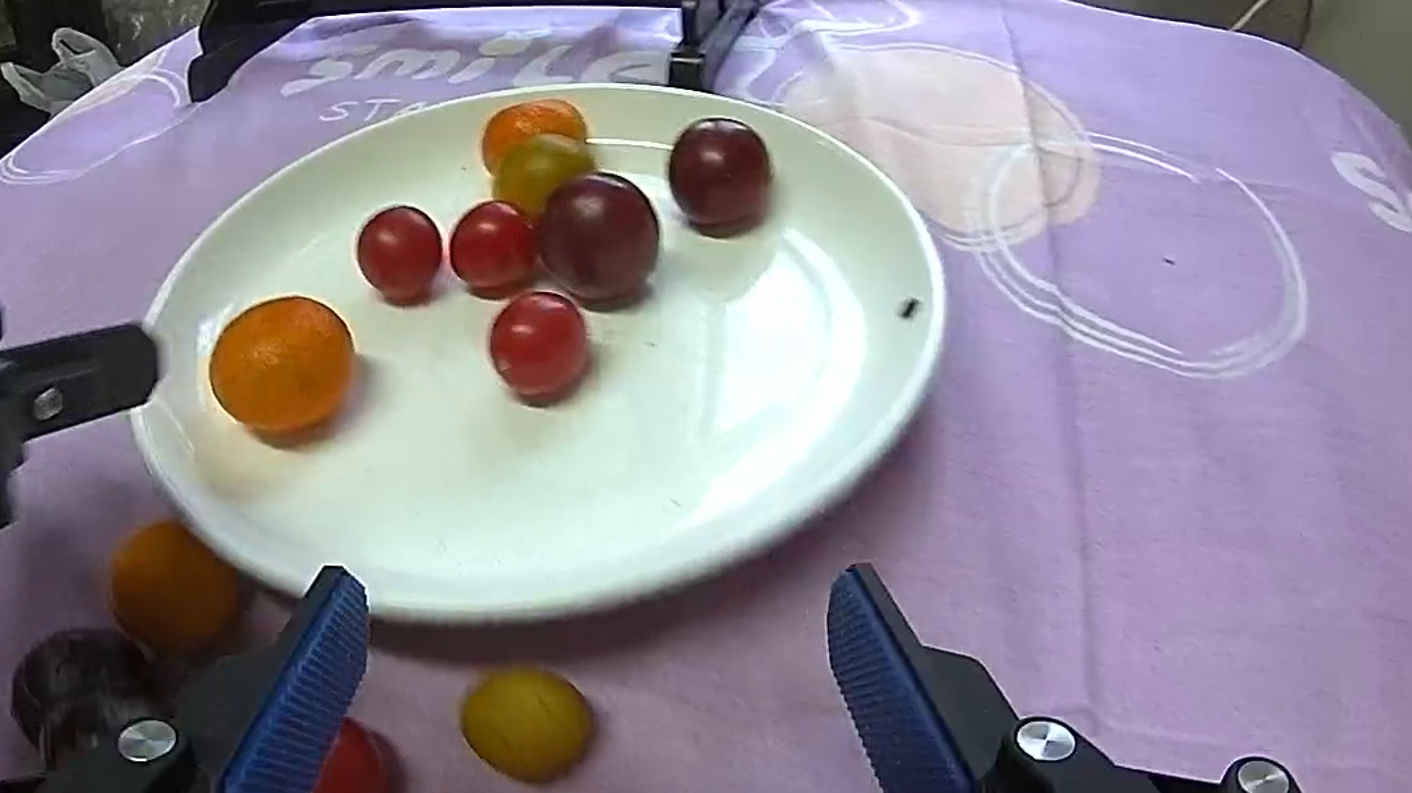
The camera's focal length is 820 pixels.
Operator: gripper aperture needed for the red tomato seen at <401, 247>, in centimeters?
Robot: I'd estimate 3.0 centimeters.
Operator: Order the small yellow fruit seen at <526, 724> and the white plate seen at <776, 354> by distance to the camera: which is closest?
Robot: the small yellow fruit
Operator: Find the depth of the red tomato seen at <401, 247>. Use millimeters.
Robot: 272 millimeters.
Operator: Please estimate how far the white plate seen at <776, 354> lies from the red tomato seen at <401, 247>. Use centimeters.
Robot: The distance is about 13.0 centimeters.
